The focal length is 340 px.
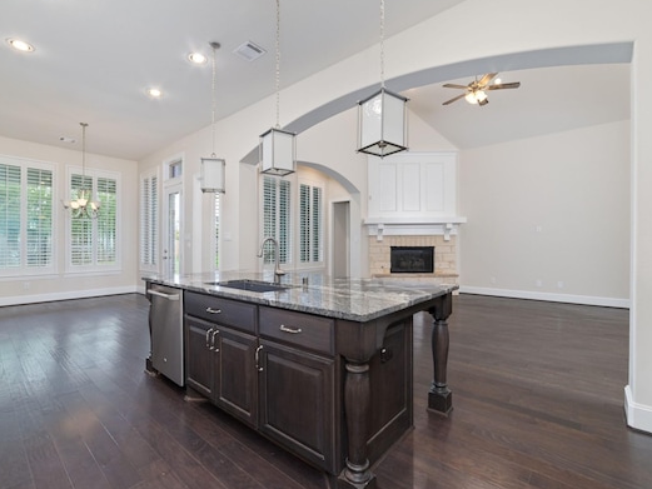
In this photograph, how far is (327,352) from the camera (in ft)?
5.12

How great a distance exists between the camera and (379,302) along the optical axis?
168 centimetres

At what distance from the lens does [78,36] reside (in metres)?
3.16

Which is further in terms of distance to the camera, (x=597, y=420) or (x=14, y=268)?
(x=14, y=268)

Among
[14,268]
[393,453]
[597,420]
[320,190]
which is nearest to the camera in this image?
[393,453]

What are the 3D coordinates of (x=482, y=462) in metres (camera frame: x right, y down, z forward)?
(0.82, 1.15, 1.80)

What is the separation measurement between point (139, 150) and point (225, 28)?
16.1ft

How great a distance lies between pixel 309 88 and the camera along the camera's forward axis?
3943 millimetres

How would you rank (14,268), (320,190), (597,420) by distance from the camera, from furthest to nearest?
(320,190)
(14,268)
(597,420)

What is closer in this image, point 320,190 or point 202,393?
point 202,393

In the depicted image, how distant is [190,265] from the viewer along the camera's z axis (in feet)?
20.5

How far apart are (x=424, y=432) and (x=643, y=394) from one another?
4.42ft

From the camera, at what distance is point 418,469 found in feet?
5.68

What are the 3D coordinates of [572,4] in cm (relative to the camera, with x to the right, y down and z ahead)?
(161, -158, 228)

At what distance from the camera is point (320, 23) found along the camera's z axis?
9.84 feet

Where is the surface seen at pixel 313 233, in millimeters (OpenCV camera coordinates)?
(-333, -291, 8780)

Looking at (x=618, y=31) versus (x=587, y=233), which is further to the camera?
(x=587, y=233)

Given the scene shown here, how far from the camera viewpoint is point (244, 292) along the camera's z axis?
2071 mm

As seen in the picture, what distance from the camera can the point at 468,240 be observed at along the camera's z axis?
25.1ft

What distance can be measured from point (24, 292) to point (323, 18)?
23.6 feet

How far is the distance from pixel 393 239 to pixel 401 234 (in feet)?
0.66

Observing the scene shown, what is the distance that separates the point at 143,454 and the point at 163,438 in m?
0.17

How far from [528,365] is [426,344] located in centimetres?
100
